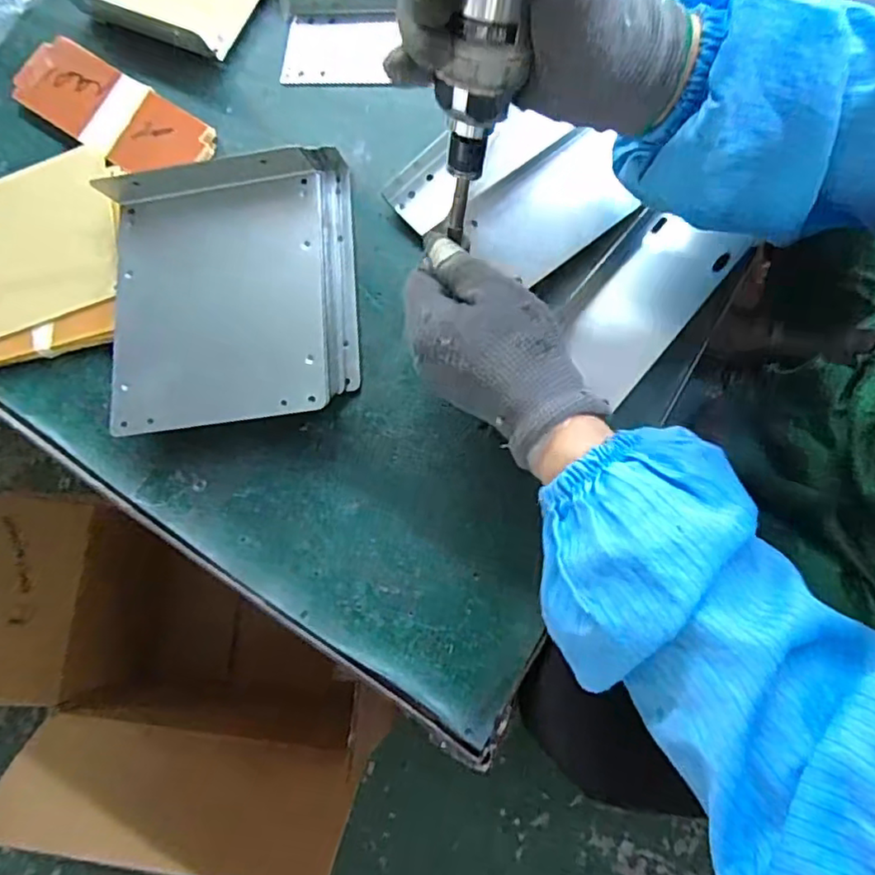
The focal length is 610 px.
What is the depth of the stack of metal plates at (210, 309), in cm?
39.8
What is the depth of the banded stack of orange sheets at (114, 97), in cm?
46.4
